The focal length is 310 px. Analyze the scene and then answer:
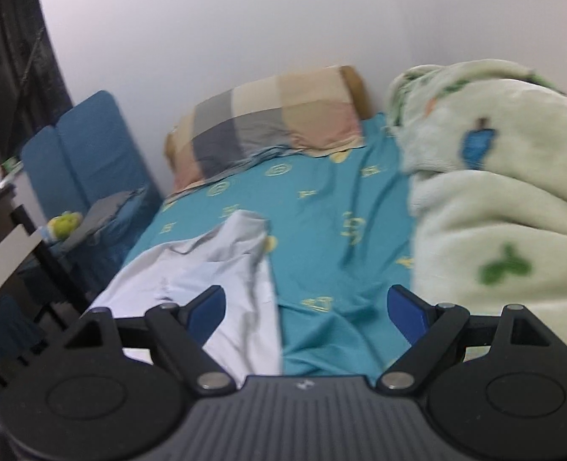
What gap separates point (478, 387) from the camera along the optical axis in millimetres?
49

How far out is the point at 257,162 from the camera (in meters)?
1.015

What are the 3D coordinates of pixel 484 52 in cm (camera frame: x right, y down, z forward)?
(56.7, -50.8, 65.8)

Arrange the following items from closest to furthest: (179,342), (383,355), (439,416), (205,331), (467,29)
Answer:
(439,416), (179,342), (205,331), (383,355), (467,29)

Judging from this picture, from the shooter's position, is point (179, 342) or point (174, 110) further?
point (174, 110)

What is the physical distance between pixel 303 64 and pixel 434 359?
132.7 centimetres

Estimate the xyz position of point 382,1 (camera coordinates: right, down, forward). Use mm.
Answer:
(398, -966, 1024)

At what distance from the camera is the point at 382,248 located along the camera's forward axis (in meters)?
0.510

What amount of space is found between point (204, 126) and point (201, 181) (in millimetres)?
220

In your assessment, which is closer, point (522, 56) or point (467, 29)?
point (522, 56)

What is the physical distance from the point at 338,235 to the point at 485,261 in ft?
1.241

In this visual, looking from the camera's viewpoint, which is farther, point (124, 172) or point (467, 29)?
point (124, 172)

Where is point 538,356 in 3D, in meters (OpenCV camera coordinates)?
(0.059, 0.031, 0.051)

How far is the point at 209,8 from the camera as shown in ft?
3.457

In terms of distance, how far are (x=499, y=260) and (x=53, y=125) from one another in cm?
179.5

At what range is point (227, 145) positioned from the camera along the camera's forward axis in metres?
1.051

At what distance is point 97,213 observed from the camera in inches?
47.43

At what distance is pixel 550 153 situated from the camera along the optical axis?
20.2 cm

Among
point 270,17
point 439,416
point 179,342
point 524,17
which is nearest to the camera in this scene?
point 439,416

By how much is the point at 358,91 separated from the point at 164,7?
92.1 centimetres

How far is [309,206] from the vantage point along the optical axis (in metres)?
0.697

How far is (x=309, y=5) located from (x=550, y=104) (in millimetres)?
1166

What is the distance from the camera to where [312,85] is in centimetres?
105.6
